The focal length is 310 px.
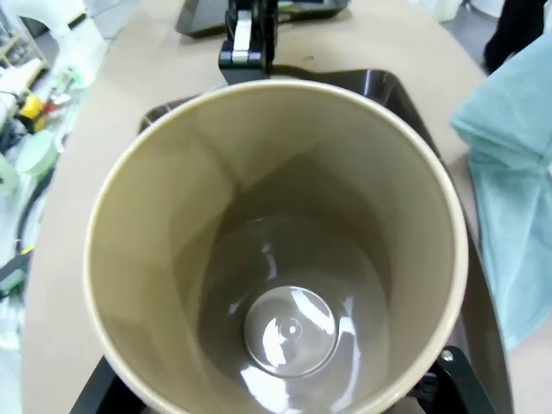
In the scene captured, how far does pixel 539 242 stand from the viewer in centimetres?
22.0

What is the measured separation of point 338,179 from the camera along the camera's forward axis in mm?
129

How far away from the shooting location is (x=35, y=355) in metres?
0.227

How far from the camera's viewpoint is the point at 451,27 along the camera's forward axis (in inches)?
73.09

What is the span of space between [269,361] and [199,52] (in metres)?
0.433

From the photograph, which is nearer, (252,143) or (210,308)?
(252,143)

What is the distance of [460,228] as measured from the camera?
74 millimetres

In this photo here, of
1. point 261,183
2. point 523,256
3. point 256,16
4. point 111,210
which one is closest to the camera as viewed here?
point 111,210

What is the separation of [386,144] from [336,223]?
2.38 inches

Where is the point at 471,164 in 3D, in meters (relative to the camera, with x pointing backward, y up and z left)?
(-0.266, 0.049, -0.187)

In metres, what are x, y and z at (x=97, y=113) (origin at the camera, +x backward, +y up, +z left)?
(-0.387, 0.147, 0.266)

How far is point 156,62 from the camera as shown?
0.425 m

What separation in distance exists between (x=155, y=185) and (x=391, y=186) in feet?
0.279

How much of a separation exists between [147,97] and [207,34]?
149mm

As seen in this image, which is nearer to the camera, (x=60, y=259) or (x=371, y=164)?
(x=371, y=164)

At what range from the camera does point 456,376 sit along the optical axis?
0.264 feet

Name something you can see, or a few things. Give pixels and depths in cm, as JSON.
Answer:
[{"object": "tumbler", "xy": [277, 251], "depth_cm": 16.3}]

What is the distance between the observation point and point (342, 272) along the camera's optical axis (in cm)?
15.3
